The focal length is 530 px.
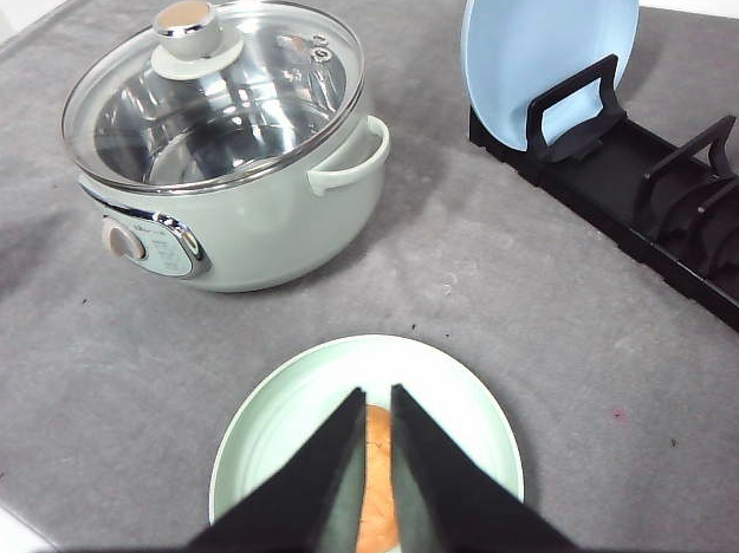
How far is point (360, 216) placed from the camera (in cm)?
44.6

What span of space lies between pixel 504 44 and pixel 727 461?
363 millimetres

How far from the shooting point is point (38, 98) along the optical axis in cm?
69.9

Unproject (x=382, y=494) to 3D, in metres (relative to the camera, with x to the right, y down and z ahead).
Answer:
(0.008, 0.125, 0.308)

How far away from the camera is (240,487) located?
1.183 feet

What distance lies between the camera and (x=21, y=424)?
0.423m

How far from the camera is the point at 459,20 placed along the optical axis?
688 mm

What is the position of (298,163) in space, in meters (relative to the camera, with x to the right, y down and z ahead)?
(-0.049, -0.079, 0.373)

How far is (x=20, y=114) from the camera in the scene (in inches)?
26.89

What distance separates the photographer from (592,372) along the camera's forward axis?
1.280 ft

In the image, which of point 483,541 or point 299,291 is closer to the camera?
point 483,541

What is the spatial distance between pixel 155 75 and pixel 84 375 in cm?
26.7

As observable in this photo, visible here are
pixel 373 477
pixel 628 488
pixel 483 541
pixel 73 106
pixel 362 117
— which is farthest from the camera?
pixel 73 106

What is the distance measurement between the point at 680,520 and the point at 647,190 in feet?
0.766

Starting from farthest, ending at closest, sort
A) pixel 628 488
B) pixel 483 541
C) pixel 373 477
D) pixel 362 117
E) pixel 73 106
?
pixel 73 106 → pixel 362 117 → pixel 628 488 → pixel 373 477 → pixel 483 541

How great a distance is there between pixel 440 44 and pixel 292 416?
1.629 ft

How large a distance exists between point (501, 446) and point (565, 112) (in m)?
0.327

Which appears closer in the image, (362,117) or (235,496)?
(235,496)

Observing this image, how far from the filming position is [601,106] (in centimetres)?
51.5

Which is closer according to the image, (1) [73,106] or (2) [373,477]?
(2) [373,477]

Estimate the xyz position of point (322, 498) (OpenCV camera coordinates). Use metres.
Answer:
(-0.007, 0.032, 0.077)

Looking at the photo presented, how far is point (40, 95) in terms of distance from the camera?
0.702m

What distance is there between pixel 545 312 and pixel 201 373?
10.95 inches
